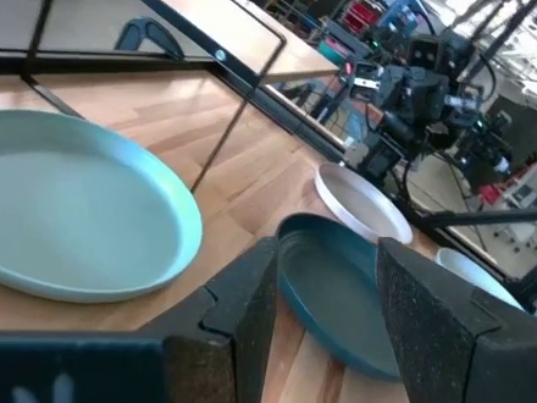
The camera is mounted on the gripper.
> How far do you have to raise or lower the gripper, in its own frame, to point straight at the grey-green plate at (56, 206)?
Down by 5.7 cm
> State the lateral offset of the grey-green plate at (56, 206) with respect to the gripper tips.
Left by 18.7 cm
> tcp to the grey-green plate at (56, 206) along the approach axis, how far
16.8 cm
